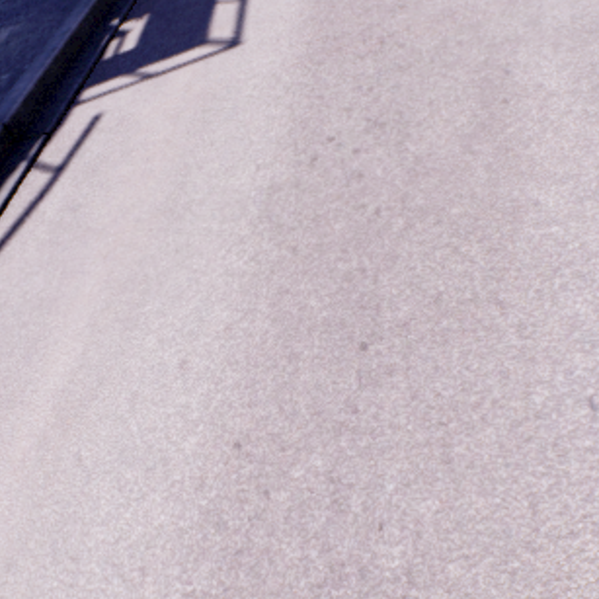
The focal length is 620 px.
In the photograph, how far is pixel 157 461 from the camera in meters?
2.87

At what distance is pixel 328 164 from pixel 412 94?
0.82 meters

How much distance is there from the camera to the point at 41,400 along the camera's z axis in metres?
3.42

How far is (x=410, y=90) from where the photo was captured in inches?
180

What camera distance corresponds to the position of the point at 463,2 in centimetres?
528

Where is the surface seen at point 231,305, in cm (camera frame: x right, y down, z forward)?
(-40, 4, 352)

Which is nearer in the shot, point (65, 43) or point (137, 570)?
point (137, 570)

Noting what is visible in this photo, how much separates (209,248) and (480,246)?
64.2 inches

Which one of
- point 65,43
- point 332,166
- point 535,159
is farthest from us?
point 65,43

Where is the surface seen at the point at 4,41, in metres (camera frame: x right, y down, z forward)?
(-4.67, -4.03, 9.69)

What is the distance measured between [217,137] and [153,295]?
176cm

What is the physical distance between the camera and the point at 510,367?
271 cm

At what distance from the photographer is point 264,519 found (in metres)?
2.50

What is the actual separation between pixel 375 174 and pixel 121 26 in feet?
18.4

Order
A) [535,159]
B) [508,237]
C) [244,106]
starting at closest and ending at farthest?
1. [508,237]
2. [535,159]
3. [244,106]

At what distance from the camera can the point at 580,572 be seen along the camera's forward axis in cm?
207

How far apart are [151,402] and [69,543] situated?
0.80 m

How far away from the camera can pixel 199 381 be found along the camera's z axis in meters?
3.17

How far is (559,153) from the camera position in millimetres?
3614

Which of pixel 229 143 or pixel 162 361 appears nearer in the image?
pixel 162 361

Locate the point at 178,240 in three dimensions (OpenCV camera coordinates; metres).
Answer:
(-0.83, -0.38, 4.16)

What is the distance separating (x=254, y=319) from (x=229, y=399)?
53 centimetres

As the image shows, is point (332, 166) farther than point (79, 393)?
Yes
